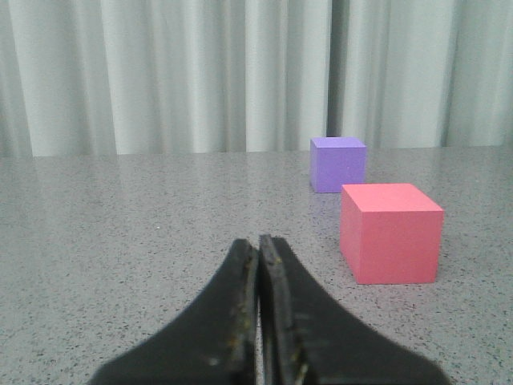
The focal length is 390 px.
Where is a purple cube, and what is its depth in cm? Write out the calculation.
Location: (337, 158)
Edge pixels: (310, 164), (365, 164)
Size in the image = 365 - 310 = 55 px
Physical size ≈ 6.7 cm
Distance = focal length × physical size / size in the image = 390 × 6.7 / 55 = 47.5 cm
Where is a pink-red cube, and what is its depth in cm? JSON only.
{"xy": [390, 222], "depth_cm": 28.6}
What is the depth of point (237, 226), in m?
0.40
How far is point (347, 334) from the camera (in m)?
0.07
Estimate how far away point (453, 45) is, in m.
0.69
